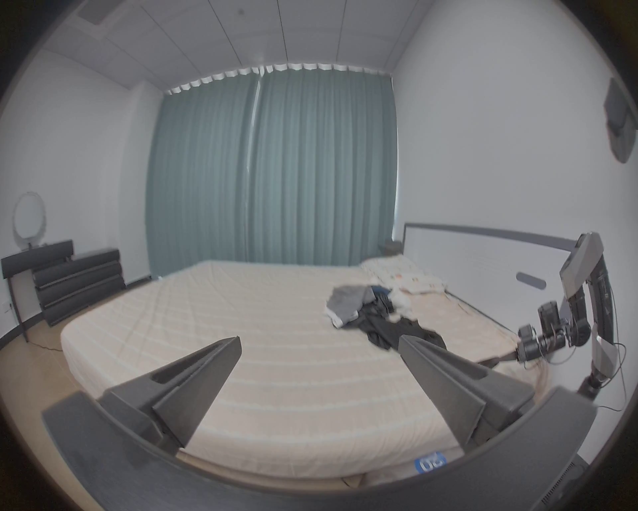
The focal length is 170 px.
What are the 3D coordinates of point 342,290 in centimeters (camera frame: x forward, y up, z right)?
(78.2, -16.4, 11.0)

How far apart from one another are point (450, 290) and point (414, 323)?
21.72 inches

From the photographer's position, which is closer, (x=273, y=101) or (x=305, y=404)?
(x=305, y=404)

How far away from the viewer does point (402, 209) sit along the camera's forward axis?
1.687 metres

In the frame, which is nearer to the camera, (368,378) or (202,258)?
(368,378)

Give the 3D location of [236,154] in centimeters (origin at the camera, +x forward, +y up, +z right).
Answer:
(171.8, 116.6, -95.5)

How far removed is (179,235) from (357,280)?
2248mm

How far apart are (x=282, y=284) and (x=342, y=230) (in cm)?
104.6

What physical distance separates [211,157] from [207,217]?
0.741 metres

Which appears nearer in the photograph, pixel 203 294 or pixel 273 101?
pixel 203 294

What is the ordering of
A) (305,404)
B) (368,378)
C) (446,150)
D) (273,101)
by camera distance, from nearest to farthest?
1. (305,404)
2. (368,378)
3. (446,150)
4. (273,101)

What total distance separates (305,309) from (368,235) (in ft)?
4.646

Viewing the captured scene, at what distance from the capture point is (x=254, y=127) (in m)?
1.660

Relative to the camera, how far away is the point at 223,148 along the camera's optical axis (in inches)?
66.77

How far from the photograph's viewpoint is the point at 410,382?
38.0cm

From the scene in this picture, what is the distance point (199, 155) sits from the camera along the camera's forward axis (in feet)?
5.565

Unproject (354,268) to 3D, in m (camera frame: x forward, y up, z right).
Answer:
(1.625, -0.124, 0.341)

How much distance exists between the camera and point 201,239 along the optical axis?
190.9 centimetres

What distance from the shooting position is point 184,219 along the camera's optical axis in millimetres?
1850

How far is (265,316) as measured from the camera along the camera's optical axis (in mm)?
729

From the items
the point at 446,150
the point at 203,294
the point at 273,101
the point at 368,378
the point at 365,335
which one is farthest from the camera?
the point at 273,101

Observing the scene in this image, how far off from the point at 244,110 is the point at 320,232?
1.781 metres

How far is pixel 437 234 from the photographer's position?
108.6 centimetres
